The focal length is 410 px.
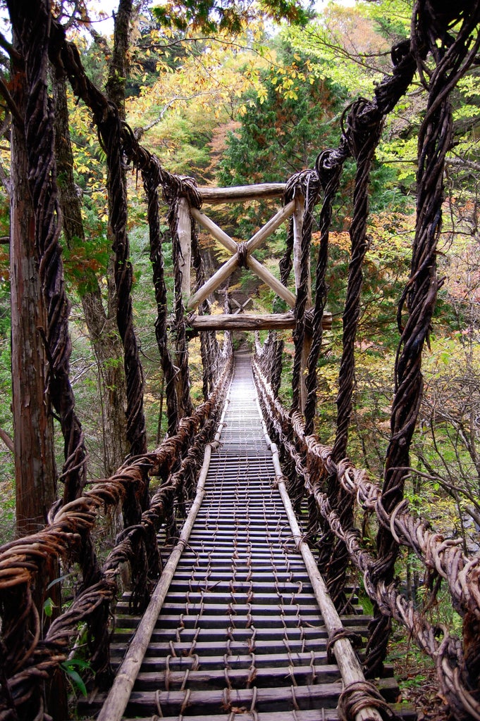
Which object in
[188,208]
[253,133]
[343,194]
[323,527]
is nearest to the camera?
[323,527]

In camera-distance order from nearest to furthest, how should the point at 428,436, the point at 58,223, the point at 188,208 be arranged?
the point at 58,223 < the point at 188,208 < the point at 428,436

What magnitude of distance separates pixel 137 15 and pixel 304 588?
262 inches

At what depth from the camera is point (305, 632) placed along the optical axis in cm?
177

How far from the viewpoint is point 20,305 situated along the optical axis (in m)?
1.92

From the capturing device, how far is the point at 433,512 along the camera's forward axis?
717cm

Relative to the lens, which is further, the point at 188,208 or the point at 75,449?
the point at 188,208

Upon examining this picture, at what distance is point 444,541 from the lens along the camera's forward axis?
3.45 feet

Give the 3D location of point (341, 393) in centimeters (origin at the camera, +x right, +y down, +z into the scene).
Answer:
(50, 16, 202)

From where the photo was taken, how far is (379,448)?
7.68 m

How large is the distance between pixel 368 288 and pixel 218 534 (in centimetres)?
580

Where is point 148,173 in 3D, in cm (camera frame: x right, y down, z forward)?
(-60, -122, 268)

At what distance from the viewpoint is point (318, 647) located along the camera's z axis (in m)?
1.68

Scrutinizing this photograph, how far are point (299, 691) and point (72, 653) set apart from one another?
863 mm

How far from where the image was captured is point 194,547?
2641 mm

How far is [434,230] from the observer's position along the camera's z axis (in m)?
1.15

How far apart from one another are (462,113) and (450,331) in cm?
342

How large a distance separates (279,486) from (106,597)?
101 inches

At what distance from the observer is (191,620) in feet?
6.02

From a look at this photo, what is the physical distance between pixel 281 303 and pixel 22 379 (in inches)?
273

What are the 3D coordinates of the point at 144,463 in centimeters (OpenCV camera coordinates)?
(-43, 46, 185)

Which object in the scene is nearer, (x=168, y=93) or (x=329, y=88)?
(x=168, y=93)

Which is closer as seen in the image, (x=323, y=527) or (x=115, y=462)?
(x=323, y=527)
